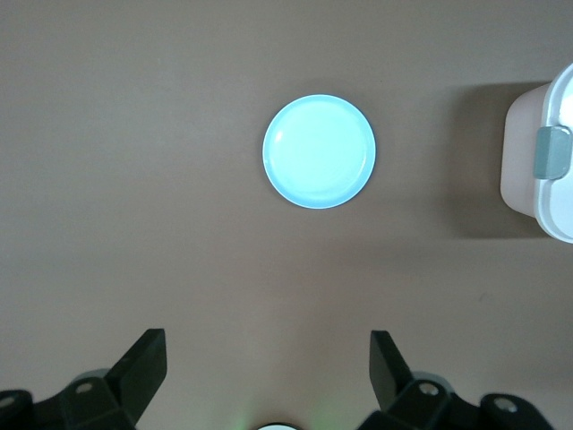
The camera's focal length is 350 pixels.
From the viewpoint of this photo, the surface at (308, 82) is 57.3 centimetres away.
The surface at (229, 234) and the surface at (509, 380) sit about 59.8 centimetres from each other.
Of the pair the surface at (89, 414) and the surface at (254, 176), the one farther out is the surface at (254, 176).
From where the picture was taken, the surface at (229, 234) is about 62.4 centimetres away.
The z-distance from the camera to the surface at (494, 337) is 64.1 centimetres.
